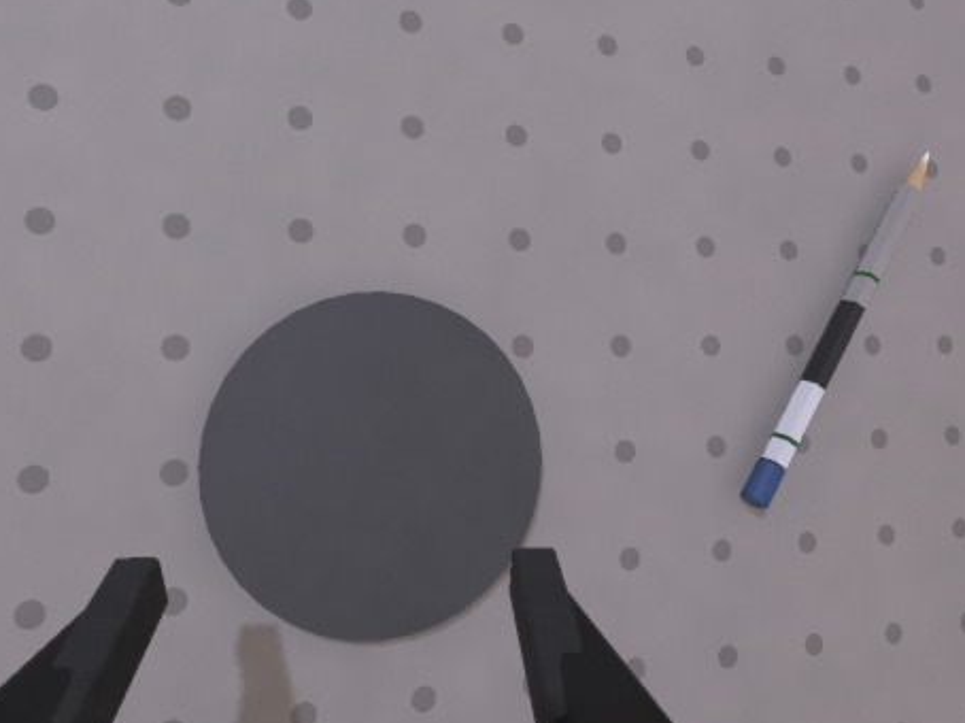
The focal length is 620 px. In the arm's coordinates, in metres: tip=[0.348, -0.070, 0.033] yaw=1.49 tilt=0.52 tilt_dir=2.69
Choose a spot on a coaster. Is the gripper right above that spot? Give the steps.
Coaster: pixel (368, 466)
Spot straight below the gripper: (324, 527)
Offset right in the picture ≈ 0.012 m
Offset up in the picture ≈ 0.014 m
Picture right, in the arm's axes = (cos(yaw), sin(yaw)) = (cos(1.49), sin(1.49)) = (0.081, 0.997)
Picture up, in the arm's axes = (-sin(yaw), cos(yaw)) = (-0.997, 0.081)
Move = offset right * picture right + offset up * picture up = 0.012 * (0.081, 0.997) + 0.014 * (-0.997, 0.081) = (-0.013, 0.013) m
Goal = tip + move = (0.348, -0.070) + (-0.013, 0.013) = (0.335, -0.057) m
Distance to move = sqrt((-0.013)^2 + 0.013^2) = 0.018 m
Lined up (within 0.02 m)? 0.018 < 0.02, so yes
